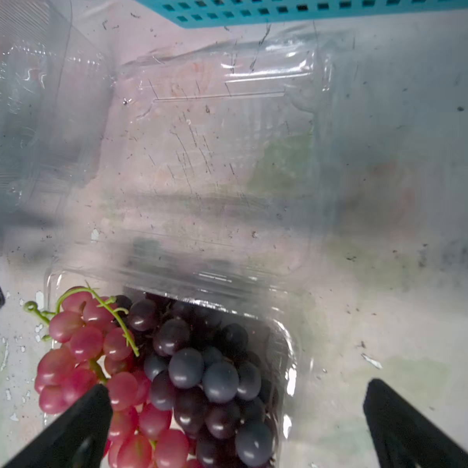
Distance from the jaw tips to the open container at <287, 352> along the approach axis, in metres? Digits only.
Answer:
0.064
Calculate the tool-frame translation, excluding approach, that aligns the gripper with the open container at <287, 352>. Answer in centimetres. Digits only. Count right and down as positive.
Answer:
3.8, 5.3
